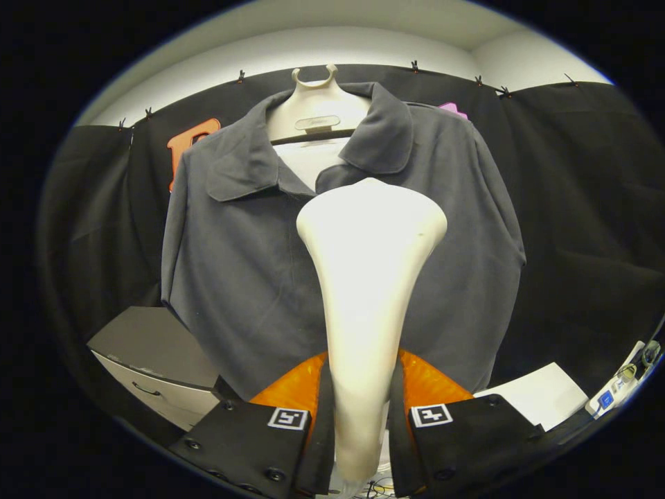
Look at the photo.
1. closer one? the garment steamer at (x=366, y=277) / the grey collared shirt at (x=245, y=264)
It looks like the garment steamer is nearer.
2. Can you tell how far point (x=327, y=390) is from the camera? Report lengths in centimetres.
Depth: 8.7 centimetres.
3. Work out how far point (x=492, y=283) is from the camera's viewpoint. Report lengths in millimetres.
It's about 224 millimetres away.
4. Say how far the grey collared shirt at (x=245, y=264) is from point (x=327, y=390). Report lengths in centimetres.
Around 19.7 centimetres.
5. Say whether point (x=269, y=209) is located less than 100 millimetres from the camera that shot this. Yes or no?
no
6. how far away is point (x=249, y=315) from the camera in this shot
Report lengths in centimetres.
It's roughly 25.6 centimetres from the lens.
